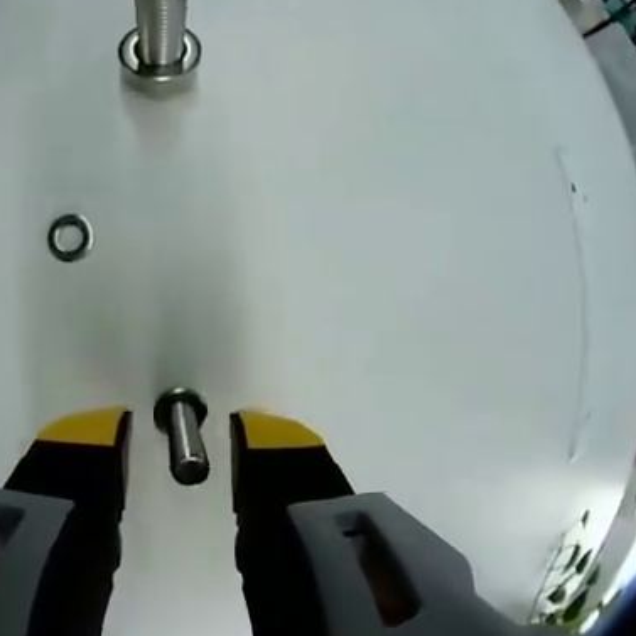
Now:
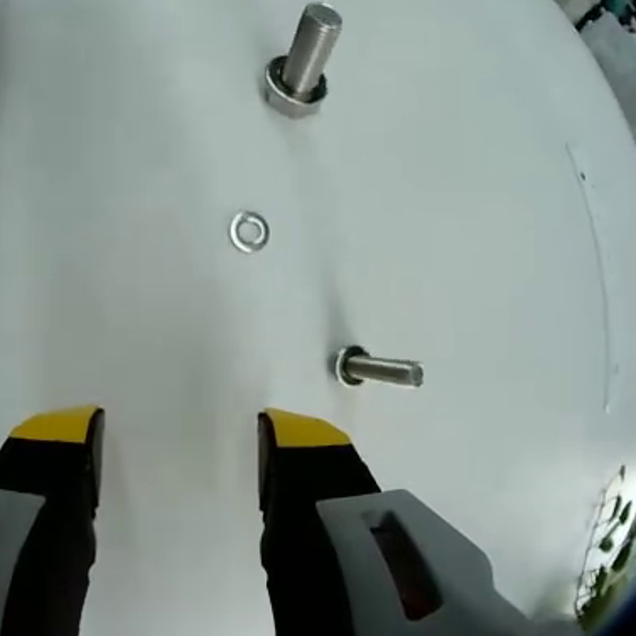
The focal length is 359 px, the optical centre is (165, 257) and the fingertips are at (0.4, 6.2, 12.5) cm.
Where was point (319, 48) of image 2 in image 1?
[166, 6]
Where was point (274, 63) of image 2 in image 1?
[128, 36]
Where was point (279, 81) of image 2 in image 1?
[135, 57]
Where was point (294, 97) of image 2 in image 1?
[155, 72]
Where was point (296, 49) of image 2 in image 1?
[142, 14]
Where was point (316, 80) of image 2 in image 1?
[178, 49]
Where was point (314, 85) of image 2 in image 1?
[177, 56]
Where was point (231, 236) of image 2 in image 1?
[48, 241]
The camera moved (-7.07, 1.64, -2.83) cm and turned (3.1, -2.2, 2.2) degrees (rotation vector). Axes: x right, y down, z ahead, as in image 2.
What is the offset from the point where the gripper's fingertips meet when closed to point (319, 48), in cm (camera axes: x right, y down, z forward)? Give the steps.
In image 1: (166, 6)
Lens distortion: too large to triangulate
Depth by eye ~ 13.4 cm
Right of the camera ~ 7.1 cm
Down from the camera ~ -9.7 cm
Offset = (right, down, depth) - fingertips = (7.1, -9.7, 13.4) - (0.4, 6.2, 12.5) = (6.7, -15.9, 0.9) cm
Between the fingers? no
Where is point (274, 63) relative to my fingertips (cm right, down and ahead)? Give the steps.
In image 1: (128, 36)
Lens distortion: too large to triangulate
Depth by eye ~ 17.0 cm
Right of the camera ~ 6.0 cm
Down from the camera ~ -10.7 cm
Offset = (right, down, depth) - fingertips = (6.0, -10.7, 17.0) - (0.4, 6.2, 12.5) = (5.6, -16.9, 4.5) cm
Between the fingers? no
